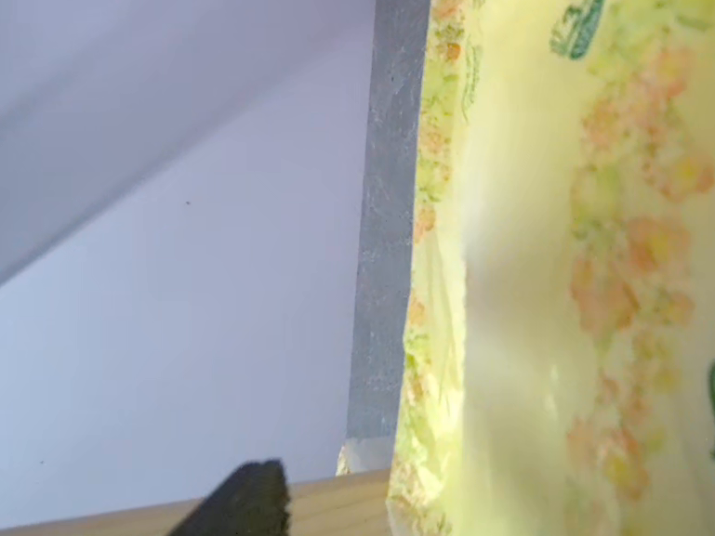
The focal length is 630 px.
How far into the scene is the spot at pixel (99,66), counting from the camera? about 51.8 cm
Please report the distance between the lens and the spot at pixel (22,474). about 55.7 cm
The spot at pixel (251,393) and the spot at pixel (11,535): which is further from the camera? the spot at pixel (251,393)
Estimate depth: the spot at pixel (332,66). about 53.7 cm
The spot at pixel (337,335) is how far from the camera? about 57.1 cm
How far away from the viewer does the spot at pixel (285,142) sit? about 54.4 cm
